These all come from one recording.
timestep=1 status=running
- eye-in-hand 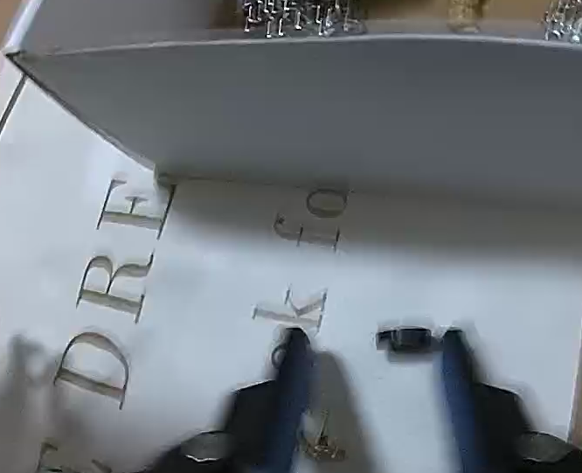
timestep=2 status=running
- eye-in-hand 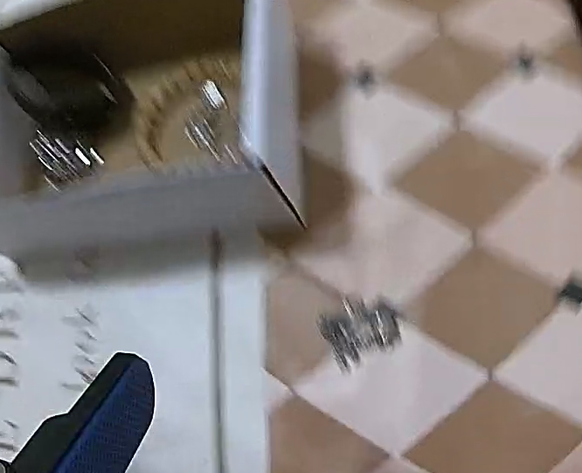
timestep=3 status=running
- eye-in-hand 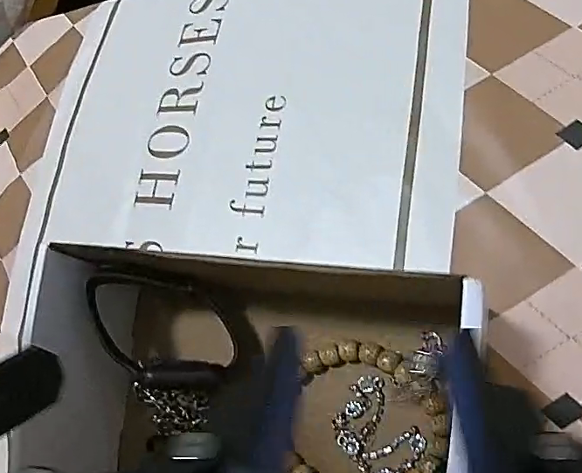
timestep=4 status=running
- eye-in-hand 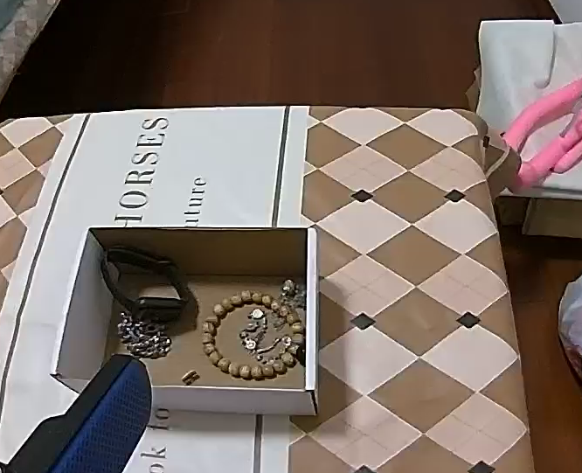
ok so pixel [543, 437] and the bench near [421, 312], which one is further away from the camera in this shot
pixel [543, 437]
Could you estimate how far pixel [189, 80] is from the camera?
124.1 cm
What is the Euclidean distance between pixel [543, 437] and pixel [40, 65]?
147.6 cm
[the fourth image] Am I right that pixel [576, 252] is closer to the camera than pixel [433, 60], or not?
yep
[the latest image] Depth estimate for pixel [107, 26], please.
139.9 cm
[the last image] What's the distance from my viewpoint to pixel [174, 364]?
40.8 cm
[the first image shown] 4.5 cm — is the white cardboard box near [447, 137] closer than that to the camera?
nope
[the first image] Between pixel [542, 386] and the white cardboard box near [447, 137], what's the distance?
6.5 cm
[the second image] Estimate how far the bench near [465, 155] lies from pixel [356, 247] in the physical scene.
6.7 cm
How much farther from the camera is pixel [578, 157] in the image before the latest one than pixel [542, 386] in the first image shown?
9.3 cm
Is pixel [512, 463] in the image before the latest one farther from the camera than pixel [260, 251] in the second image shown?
nope
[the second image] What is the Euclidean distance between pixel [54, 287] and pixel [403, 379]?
18.9 cm
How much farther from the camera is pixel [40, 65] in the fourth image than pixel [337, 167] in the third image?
108.2 cm
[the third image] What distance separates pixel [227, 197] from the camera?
27.2 cm
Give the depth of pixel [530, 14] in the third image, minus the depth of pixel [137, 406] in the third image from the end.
12.9 cm
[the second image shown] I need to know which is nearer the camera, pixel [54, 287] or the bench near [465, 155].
the bench near [465, 155]
